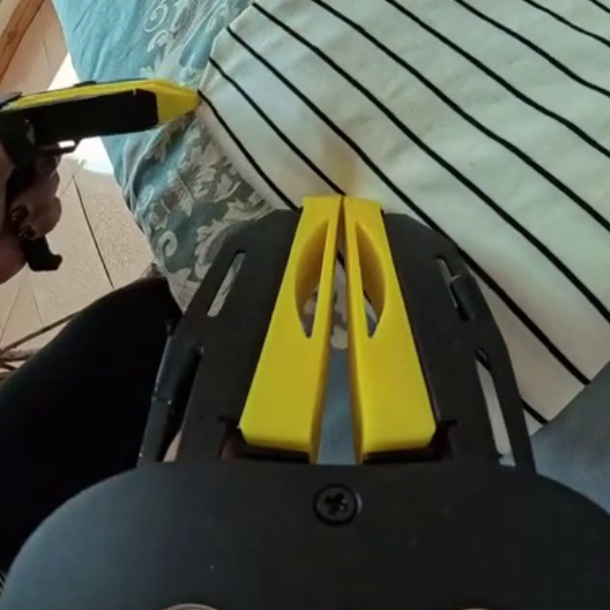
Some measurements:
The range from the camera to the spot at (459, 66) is 0.2 meters.
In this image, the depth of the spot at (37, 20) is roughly 2.3 meters.
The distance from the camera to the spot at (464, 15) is 0.2 meters.
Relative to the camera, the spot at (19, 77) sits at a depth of 2.4 meters.
